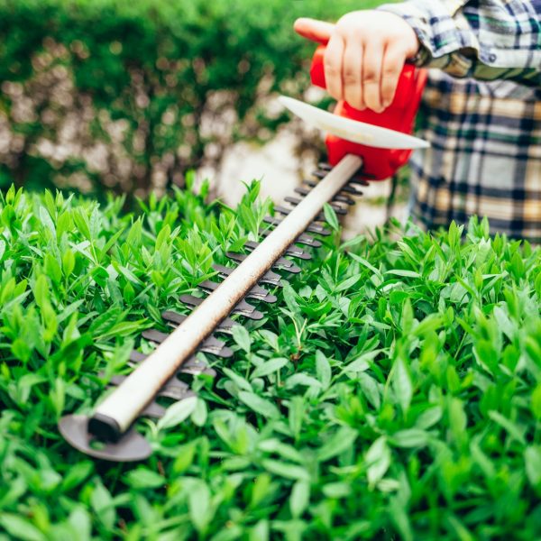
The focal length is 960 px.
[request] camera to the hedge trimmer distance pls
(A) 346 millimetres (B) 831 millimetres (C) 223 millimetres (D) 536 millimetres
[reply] (B)
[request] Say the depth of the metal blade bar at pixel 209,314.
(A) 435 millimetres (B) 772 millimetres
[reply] (B)
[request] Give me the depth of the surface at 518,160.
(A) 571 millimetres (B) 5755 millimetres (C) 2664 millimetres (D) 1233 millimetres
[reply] (D)
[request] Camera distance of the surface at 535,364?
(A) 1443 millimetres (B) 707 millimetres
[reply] (B)
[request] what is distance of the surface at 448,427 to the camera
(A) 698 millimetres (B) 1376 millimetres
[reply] (A)
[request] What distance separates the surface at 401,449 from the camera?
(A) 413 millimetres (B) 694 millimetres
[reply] (B)
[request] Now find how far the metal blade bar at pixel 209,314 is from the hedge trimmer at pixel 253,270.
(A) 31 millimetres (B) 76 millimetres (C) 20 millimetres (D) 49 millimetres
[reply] (B)
